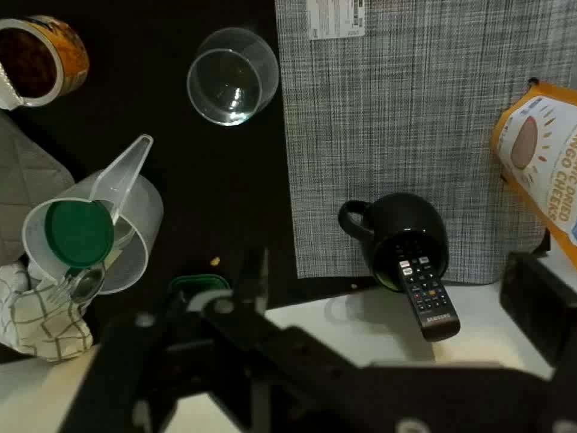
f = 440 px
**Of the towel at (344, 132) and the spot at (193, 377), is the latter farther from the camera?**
No

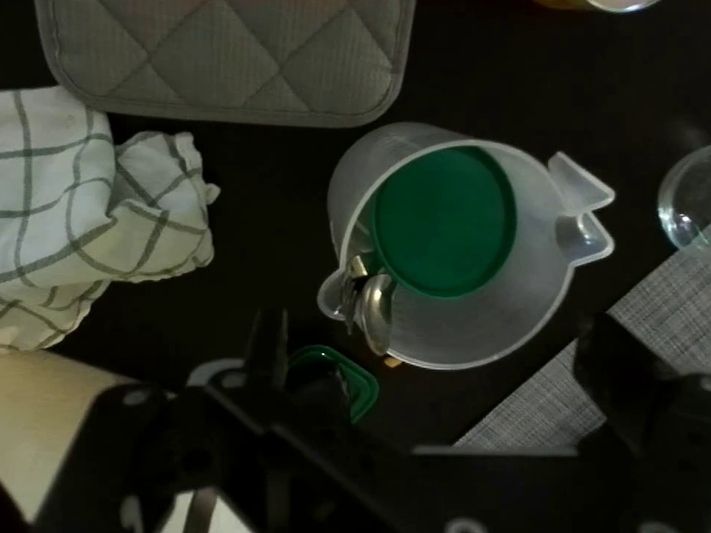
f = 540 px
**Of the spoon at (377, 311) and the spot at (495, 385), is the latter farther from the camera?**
Yes

